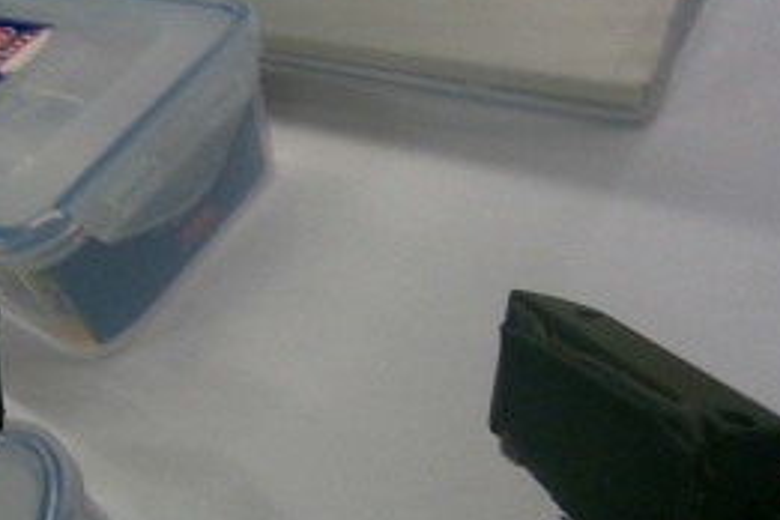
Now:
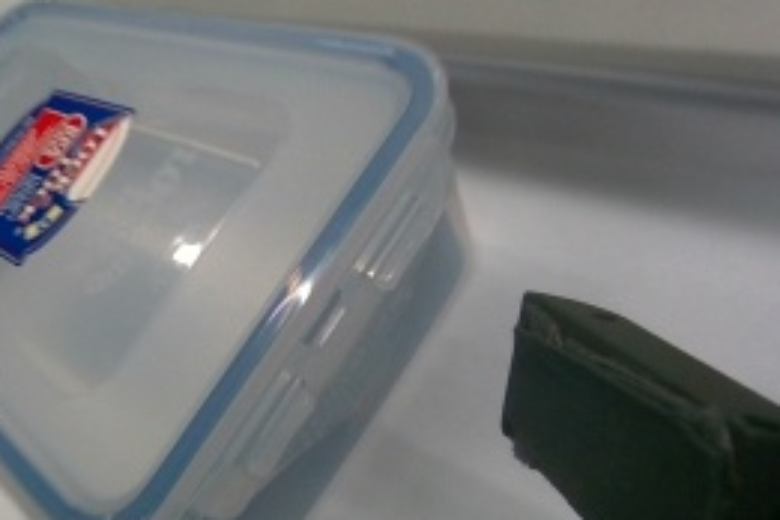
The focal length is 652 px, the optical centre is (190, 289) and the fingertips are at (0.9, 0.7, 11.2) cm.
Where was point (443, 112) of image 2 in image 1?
[254, 29]
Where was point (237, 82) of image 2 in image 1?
[128, 13]
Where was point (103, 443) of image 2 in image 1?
[15, 190]
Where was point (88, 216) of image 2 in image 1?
[13, 81]
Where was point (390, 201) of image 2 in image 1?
[216, 75]
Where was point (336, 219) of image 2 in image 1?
[182, 78]
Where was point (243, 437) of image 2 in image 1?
[115, 188]
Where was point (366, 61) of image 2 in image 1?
[211, 7]
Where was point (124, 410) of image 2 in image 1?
[35, 173]
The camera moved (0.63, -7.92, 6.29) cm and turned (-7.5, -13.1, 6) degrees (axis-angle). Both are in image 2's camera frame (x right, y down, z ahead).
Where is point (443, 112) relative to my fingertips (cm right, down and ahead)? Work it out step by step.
Match in image 1: (254, 29)
Lens distortion: small
Without the rotation = (254, 29) rotated by (7.5, 13.1, -6) degrees = (384, -106)
Shift in y = -106 − 112 = -218 px
Pixels from centre = -106 − 289 = -395 px
Depth = (focal length × move down − pixels from centre × move ahead) ÷ shift = (652 × (-7.92) − (-395) × 6.29) ÷ (-218) = (-5163.84 − (-2484.55)) ÷ (-218) = -2679.29 ÷ (-218) = 12.3 cm
Right of the camera = (x − centre x) × depth ÷ focal length = (443 − 190) × 12.3 ÷ 652 = 4.8 cm
Down from the camera = (y − centre y) × depth ÷ focal length = (112 − 289) × 12.3 ÷ 652 = -3.3 cm
From the fingertips = (right, down, depth) − fingertips = (4.8, -3.3, 12.3) − (0.9, 0.7, 11.2) = (3.9, -4.0, 1.1) cm
Between the fingers? no
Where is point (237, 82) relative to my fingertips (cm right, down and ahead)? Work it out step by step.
Match in image 1: (128, 13)
Lens distortion: small
Without the rotation = (128, 13) rotated by (7.5, 13.1, -6) degrees = (243, -93)
Shift in y = -93 − 82 = -175 px
Pixels from centre = -93 − 289 = -382 px
Depth = (focal length × move down − pixels from centre × move ahead) ÷ shift = (652 × (-7.92) − (-382) × 6.29) ÷ (-175) = (-5163.84 − (-2402.78)) ÷ (-175) = -2761.06 ÷ (-175) = 15.8 cm
Right of the camera = (x − centre x) × depth ÷ focal length = (237 − 190) × 15.8 ÷ 652 = 1.1 cm
Down from the camera = (y − centre y) × depth ÷ focal length = (82 − 289) × 15.8 ÷ 652 = -5.0 cm
From the fingertips = (right, down, depth) − fingertips = (1.1, -5.0, 15.8) − (0.9, 0.7, 11.2) = (0.2, -5.7, 4.6) cm
Between the fingers? no
